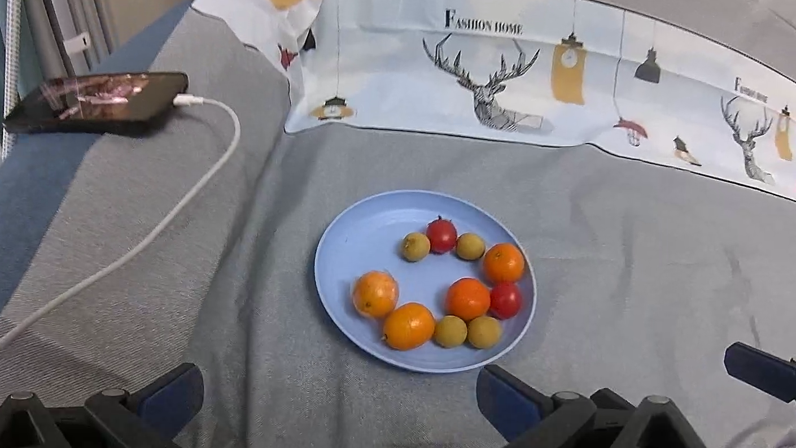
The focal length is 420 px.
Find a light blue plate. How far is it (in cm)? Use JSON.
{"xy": [364, 235], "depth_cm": 39.6}
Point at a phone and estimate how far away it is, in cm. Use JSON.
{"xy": [98, 102], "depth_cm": 26.4}
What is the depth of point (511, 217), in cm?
43.3
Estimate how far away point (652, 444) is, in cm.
7.4
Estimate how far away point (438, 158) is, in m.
0.494
